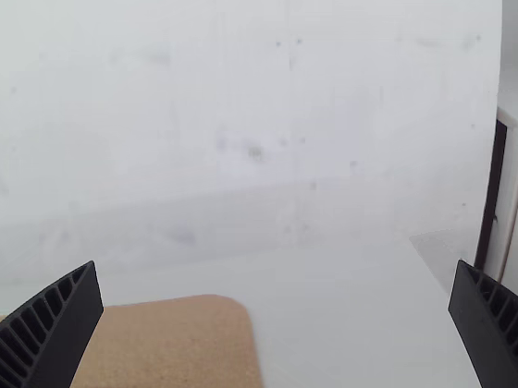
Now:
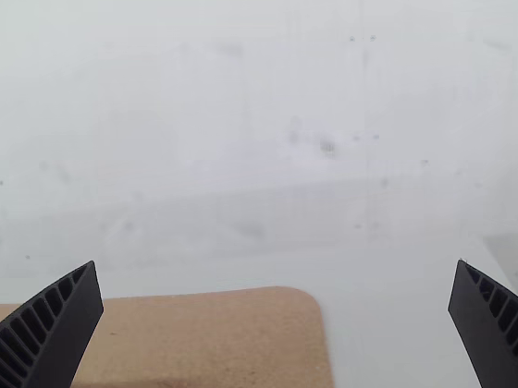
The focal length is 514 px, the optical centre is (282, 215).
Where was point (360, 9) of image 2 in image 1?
[287, 14]
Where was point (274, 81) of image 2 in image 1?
[201, 89]
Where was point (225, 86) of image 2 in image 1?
[153, 95]
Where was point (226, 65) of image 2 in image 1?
[154, 74]
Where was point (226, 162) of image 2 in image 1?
[155, 170]
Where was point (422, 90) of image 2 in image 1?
[349, 93]
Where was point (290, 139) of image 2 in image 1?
[218, 145]
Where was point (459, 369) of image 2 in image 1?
[390, 371]
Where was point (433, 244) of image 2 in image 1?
[360, 247]
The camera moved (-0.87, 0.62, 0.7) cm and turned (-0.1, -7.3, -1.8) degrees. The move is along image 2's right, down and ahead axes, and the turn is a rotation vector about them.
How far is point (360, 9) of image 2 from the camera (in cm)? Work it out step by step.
Same point in image 1: (287, 14)
Lens distortion: too large to triangulate
Depth ≈ 64.2 cm
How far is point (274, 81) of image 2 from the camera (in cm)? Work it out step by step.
Same point in image 1: (201, 89)
Lens distortion: too large to triangulate
Depth ≈ 69.5 cm
